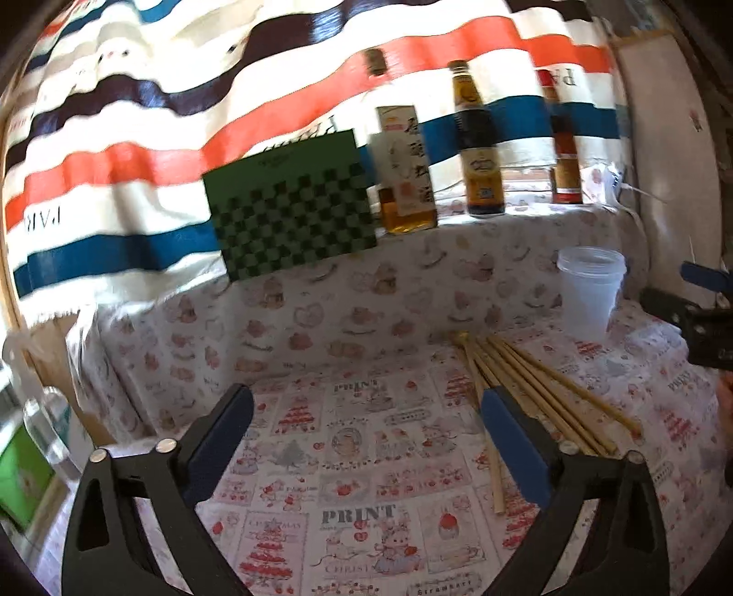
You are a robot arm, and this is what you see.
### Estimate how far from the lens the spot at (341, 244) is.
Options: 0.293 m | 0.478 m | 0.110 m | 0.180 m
0.293 m

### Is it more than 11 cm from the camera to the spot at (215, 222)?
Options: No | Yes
Yes

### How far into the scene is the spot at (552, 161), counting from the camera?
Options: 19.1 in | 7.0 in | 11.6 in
11.6 in

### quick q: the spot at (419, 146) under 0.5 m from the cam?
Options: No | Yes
Yes

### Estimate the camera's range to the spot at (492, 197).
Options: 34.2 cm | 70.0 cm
34.2 cm

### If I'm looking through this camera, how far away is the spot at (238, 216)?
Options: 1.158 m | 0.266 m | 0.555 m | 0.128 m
0.266 m

